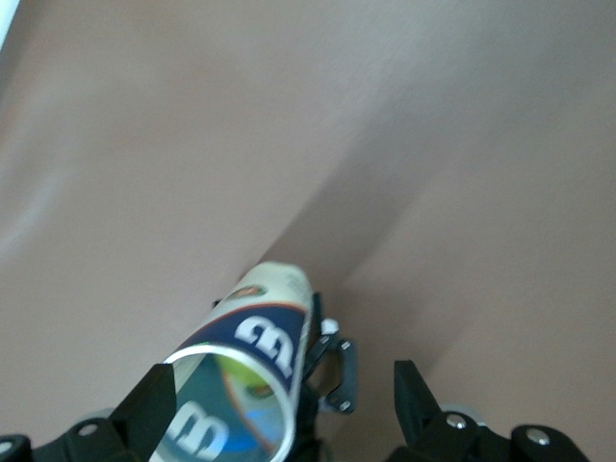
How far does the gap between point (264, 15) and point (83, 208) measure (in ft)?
0.854

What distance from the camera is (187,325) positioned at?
15.29 inches

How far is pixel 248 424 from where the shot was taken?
170 mm

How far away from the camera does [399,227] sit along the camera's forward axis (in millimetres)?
365

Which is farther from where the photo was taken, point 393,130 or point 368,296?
point 368,296

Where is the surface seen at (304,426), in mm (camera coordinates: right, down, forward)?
(-5, 172, 328)

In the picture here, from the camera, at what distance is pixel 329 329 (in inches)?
13.68

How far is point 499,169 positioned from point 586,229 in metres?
0.104

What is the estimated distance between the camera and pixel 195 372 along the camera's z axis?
0.582 feet

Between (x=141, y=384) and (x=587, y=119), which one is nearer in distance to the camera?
(x=141, y=384)

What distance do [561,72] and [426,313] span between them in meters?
0.257

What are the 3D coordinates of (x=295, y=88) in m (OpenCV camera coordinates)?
(-0.014, -0.137, 0.352)

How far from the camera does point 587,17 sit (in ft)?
1.084

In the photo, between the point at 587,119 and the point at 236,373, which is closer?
the point at 236,373

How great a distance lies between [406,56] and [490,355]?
30.6 centimetres

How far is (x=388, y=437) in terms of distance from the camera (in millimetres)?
394

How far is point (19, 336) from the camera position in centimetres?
39.8
